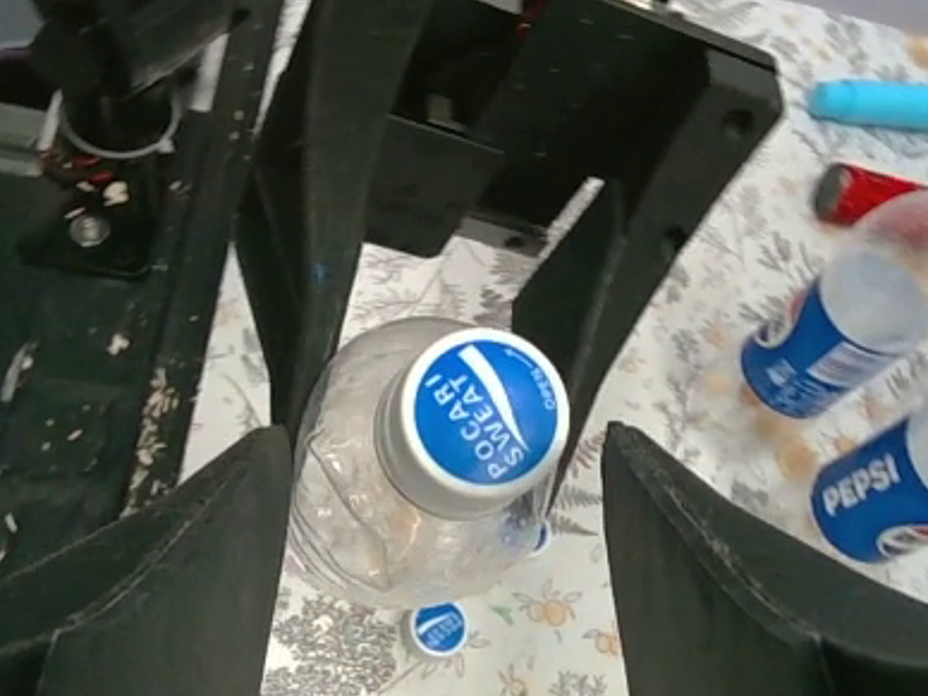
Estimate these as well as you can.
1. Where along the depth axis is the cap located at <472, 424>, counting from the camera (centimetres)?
15.3
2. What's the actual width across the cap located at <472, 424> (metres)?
0.033
